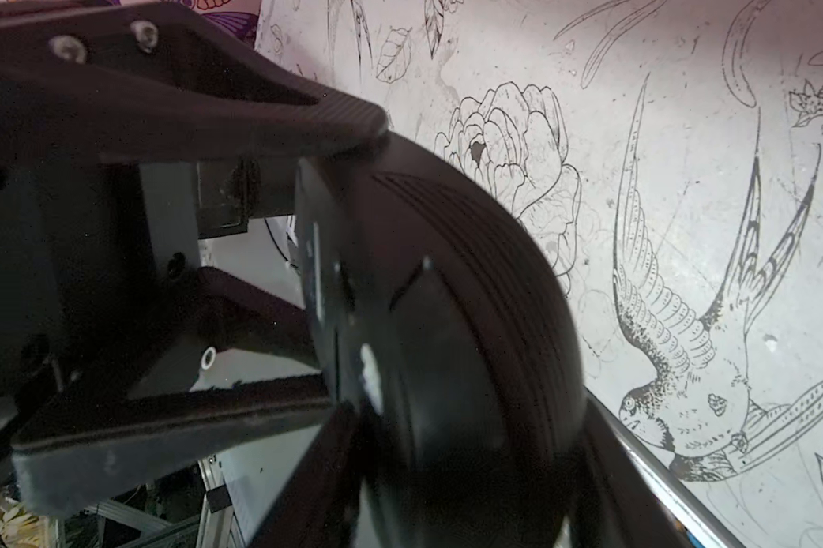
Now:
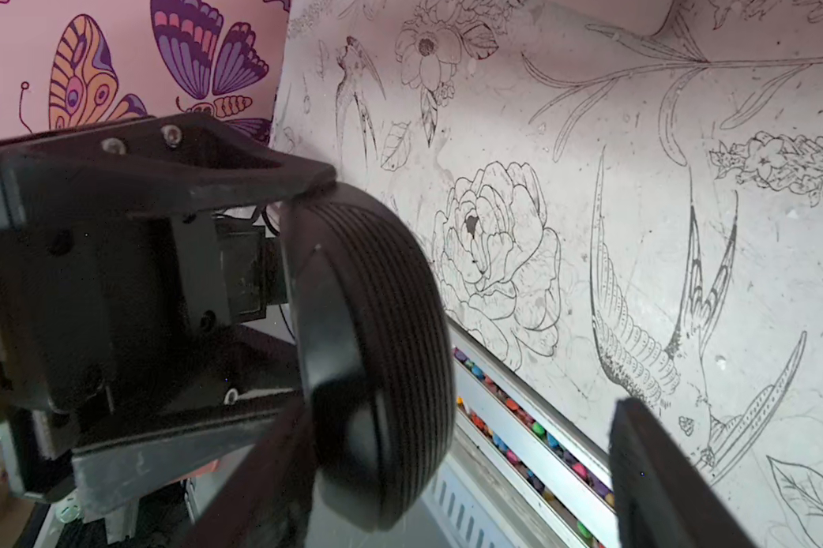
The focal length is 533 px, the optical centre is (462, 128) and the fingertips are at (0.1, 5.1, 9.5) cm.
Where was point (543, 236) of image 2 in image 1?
[561, 173]
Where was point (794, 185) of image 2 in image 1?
out of view
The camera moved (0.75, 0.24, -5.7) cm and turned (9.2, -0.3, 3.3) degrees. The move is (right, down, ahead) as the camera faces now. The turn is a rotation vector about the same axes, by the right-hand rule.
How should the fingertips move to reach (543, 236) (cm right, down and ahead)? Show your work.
Same point in image 1: (561, 173)
Lens distortion: small
Without the rotation = (561, 173) rotated by (-9.2, 0.3, -3.3) degrees = (572, 255)
Disparity in x = 572 - 543 = 29 px
Pixels from centre = 572 - 462 = 110 px
Depth = (focal length × move right - pixels from centre × move ahead) / disparity = (533 × 0.75 - 110 × (-5.7)) / 29 = (399.75 - (-627)) / 29 = 1026.75 / 29 = 35.4 cm
Right of the camera ≈ 5.4 cm
Down from the camera ≈ 6.7 cm
Offset = (right, down, depth) - fingertips = (5.4, 6.7, 35.4) - (0.1, 5.1, 9.5) = (5.3, 1.6, 25.9) cm
Would the fingertips close on that exact spot? no
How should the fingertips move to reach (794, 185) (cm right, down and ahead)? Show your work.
Same point in image 1: out of view, so can't triangulate
Depth by eye ≈ 24.1 cm
Right of the camera ≈ 15.1 cm
Down from the camera ≈ 2.4 cm
Offset = (right, down, depth) - fingertips = (15.1, 2.4, 24.1) - (0.1, 5.1, 9.5) = (15.0, -2.7, 14.6) cm
Would the fingertips close on that exact spot? no
